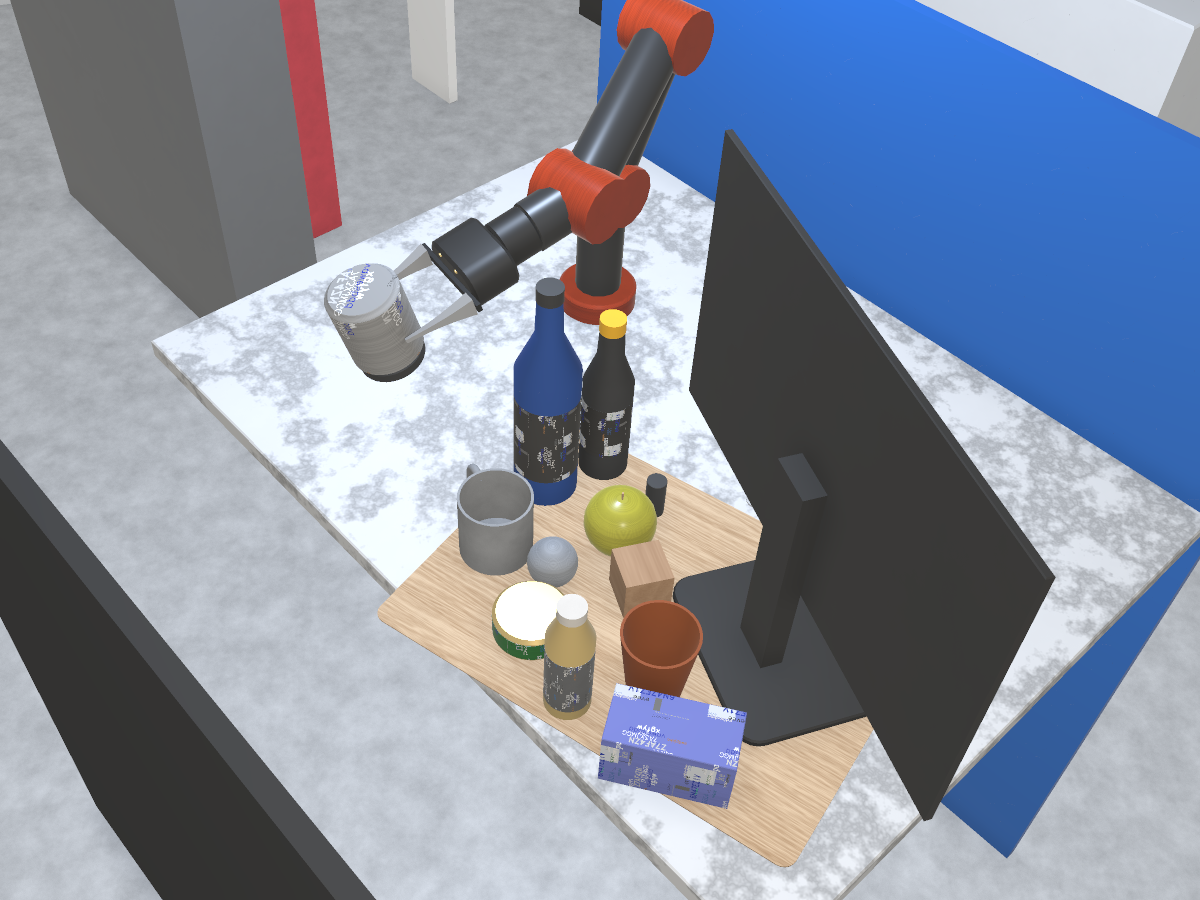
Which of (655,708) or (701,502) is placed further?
(701,502)

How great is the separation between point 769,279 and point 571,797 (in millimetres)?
1313

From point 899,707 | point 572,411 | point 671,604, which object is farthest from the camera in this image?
point 572,411

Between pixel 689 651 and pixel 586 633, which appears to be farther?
pixel 689 651

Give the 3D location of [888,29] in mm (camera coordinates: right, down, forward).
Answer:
(352, -512, 1530)

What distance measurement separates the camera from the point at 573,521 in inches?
57.84

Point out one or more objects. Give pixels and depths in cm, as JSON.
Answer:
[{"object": "cup", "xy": [659, 645], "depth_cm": 131.2}, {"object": "bottle", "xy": [569, 659], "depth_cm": 120.7}]

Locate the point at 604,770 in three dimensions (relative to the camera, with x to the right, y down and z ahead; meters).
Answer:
(0.004, 0.313, 1.228)

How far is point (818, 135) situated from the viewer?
169.7 centimetres

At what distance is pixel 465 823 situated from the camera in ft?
7.11

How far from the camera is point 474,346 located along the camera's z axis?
1670 millimetres

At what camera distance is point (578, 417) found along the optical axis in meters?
1.41

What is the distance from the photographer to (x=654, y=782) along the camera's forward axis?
1223 millimetres

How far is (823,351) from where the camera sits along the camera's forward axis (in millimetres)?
1092

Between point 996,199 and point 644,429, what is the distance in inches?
20.21

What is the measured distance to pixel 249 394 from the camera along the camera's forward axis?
1.59 m

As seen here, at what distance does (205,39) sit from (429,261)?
46.86 inches

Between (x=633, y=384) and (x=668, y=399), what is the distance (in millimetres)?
196
